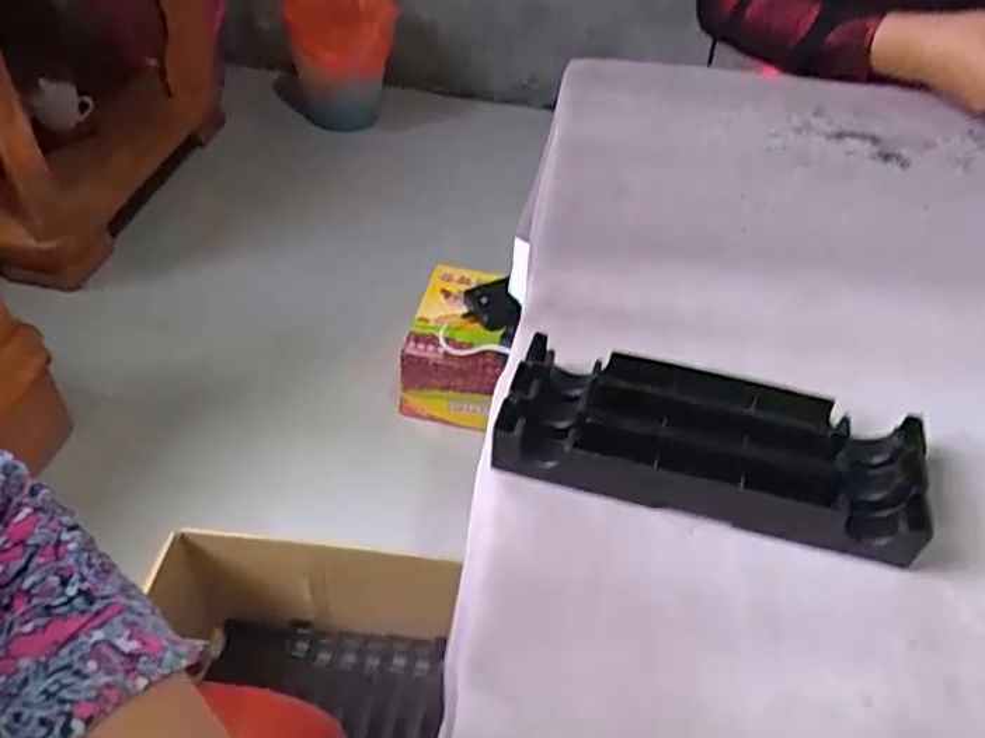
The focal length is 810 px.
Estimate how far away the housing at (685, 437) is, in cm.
39.7
